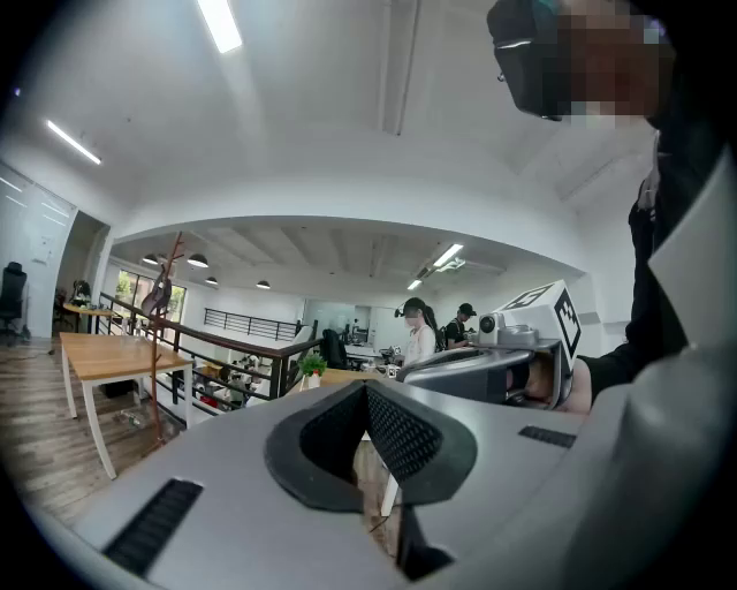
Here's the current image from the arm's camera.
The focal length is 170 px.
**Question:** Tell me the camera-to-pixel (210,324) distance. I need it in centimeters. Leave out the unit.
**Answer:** 688

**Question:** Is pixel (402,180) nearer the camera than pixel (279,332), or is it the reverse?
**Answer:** pixel (402,180)

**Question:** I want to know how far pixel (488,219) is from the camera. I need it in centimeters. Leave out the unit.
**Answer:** 141

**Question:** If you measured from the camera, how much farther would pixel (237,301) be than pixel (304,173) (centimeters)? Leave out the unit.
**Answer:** 579

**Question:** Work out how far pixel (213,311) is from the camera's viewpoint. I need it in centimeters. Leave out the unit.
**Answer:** 696

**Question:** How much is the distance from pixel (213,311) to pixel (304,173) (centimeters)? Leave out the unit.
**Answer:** 904

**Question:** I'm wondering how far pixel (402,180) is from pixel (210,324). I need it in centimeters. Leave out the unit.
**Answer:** 1003

